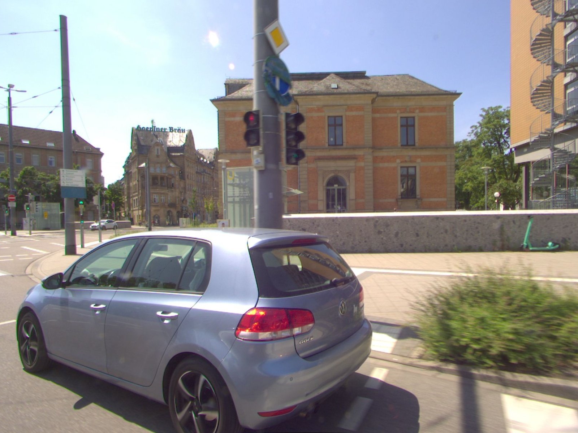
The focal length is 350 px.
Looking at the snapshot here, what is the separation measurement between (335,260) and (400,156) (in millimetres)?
28291

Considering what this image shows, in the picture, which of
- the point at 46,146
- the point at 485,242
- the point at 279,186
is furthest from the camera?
the point at 46,146

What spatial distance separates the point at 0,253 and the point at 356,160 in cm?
2317

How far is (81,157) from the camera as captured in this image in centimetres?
7792

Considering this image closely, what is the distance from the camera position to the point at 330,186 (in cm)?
3538

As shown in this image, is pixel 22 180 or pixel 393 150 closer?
pixel 393 150

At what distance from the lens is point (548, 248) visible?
11087 millimetres

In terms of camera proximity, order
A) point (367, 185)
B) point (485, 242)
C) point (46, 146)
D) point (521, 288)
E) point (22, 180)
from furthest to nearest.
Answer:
point (46, 146)
point (22, 180)
point (367, 185)
point (485, 242)
point (521, 288)

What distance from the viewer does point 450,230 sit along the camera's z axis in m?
12.0

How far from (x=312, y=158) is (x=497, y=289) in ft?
83.8

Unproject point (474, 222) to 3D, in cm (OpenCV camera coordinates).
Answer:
(634, 19, 1188)

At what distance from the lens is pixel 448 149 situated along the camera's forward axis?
95.6 ft

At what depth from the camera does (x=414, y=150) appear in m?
29.3

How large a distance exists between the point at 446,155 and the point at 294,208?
13406 mm

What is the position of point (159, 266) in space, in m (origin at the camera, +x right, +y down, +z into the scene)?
(-1.12, 0.42, 3.12)

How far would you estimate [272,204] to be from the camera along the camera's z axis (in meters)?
5.69

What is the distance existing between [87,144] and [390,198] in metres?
74.1

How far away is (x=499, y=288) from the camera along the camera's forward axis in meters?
4.25

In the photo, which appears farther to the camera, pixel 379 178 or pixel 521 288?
pixel 379 178

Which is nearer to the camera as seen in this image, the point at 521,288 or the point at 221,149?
the point at 521,288

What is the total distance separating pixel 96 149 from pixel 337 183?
65614mm

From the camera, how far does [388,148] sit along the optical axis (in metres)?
29.7

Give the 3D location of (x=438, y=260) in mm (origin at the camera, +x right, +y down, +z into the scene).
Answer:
(4402, 1249, 10205)
